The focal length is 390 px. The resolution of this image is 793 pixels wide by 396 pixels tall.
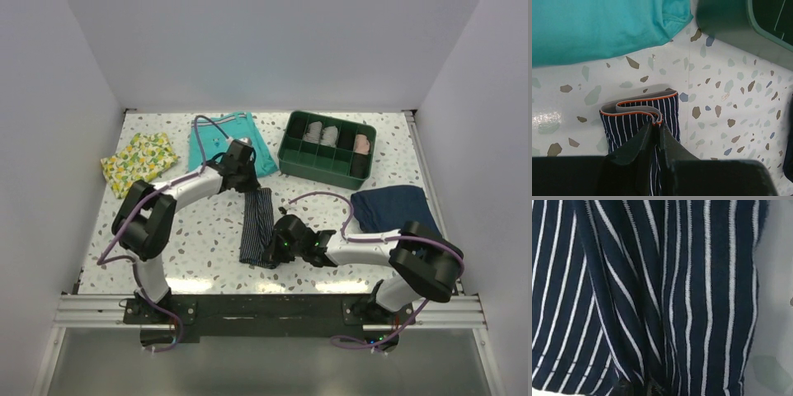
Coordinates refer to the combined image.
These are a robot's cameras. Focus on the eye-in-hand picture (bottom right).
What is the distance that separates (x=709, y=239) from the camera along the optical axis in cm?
11.8

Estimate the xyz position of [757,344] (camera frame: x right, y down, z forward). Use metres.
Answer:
(0.032, 0.016, 0.133)

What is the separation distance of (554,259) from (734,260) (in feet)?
0.251

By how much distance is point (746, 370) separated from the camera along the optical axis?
0.138 meters

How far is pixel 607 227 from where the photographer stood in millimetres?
126

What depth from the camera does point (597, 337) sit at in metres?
0.160

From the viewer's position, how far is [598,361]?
0.533ft

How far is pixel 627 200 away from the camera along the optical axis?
0.127m

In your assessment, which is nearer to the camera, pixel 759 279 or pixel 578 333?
pixel 759 279

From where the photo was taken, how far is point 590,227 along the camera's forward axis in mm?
131

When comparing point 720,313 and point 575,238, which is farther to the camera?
point 575,238

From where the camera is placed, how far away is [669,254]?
128mm

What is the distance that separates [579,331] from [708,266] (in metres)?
0.068

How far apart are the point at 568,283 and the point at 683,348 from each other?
0.191 feet

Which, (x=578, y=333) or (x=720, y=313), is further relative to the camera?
(x=578, y=333)

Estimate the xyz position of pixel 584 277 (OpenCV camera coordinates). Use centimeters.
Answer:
(-3.1, -0.8, 15.4)

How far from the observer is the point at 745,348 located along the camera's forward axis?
0.127m

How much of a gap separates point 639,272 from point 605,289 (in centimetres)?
1.3

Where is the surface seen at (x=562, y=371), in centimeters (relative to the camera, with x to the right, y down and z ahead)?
(-4.4, 3.3, 16.9)

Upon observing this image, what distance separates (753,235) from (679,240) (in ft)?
0.073

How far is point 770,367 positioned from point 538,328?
3.94 inches
